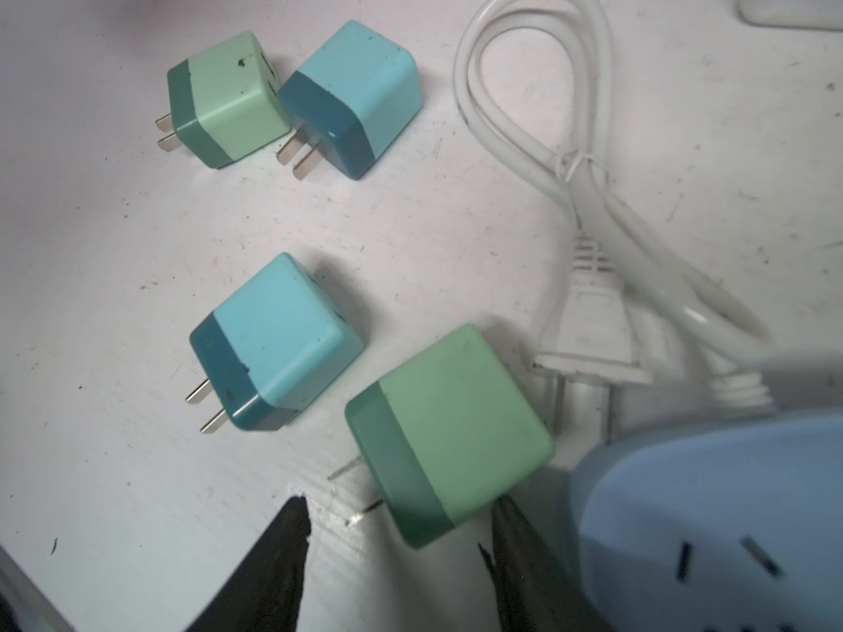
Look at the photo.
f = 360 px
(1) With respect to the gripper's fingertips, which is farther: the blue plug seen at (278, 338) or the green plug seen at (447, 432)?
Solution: The blue plug.
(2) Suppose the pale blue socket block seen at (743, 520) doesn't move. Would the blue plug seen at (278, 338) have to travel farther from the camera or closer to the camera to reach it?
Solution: Closer.
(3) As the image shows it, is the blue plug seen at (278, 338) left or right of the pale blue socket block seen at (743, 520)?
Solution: Left.
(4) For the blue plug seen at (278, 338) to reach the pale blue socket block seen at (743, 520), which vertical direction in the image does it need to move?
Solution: Down.
